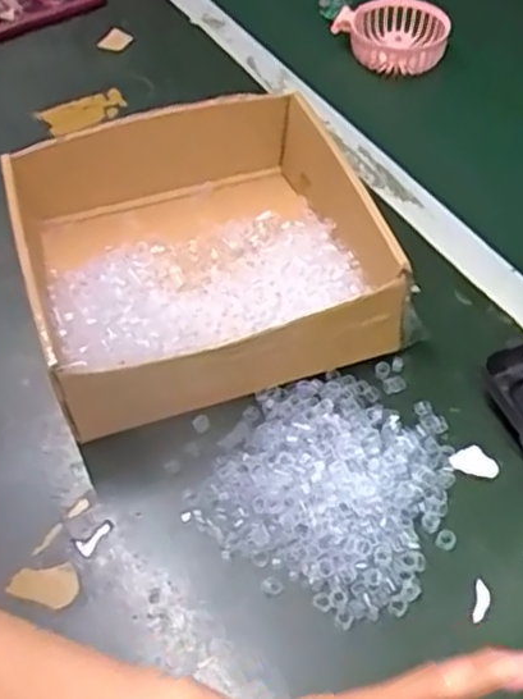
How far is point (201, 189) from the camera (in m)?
0.481
